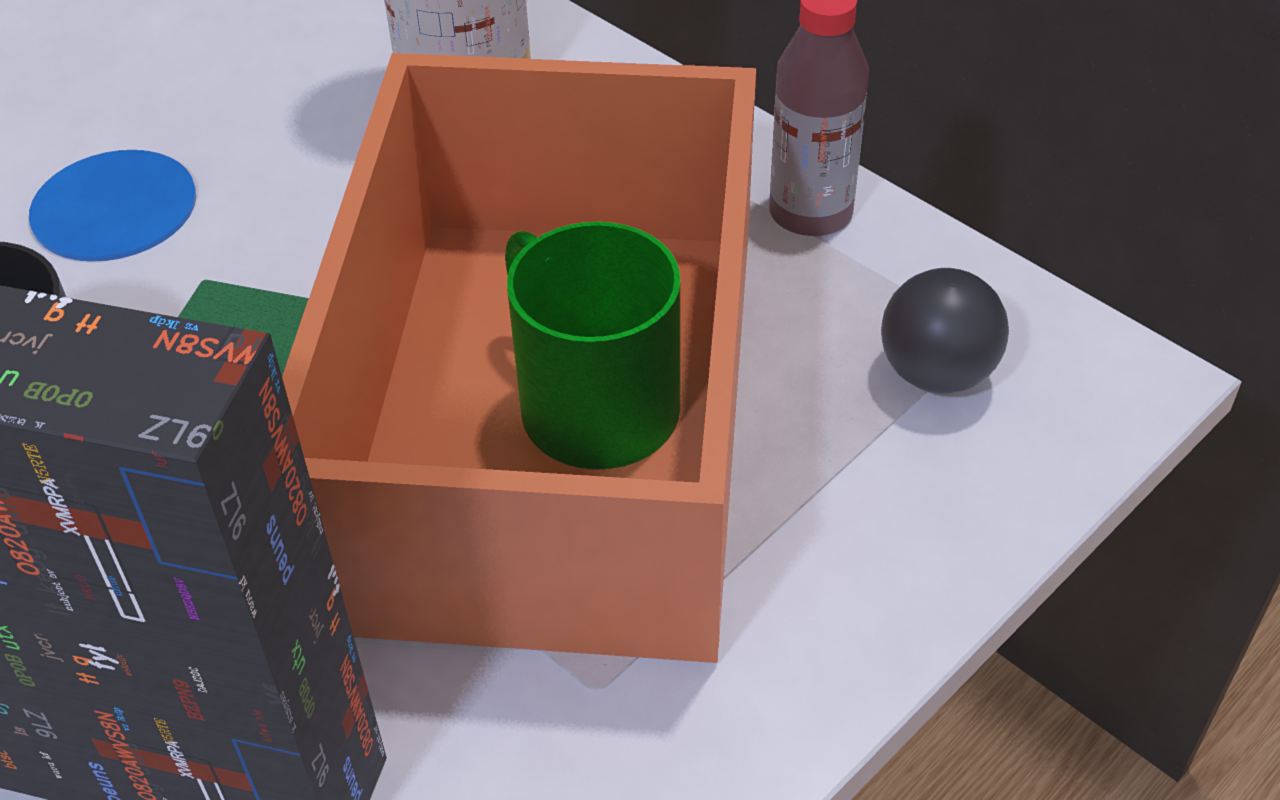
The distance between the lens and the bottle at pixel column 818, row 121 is 87 cm.
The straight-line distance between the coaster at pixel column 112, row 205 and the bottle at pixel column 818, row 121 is 43 cm.
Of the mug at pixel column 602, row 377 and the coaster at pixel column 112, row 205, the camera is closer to the mug.
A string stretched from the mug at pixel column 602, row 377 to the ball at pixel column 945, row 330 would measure 18 cm.
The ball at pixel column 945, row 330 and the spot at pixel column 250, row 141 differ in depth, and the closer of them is the ball at pixel column 945, row 330.
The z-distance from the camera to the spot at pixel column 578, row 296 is 83 cm.
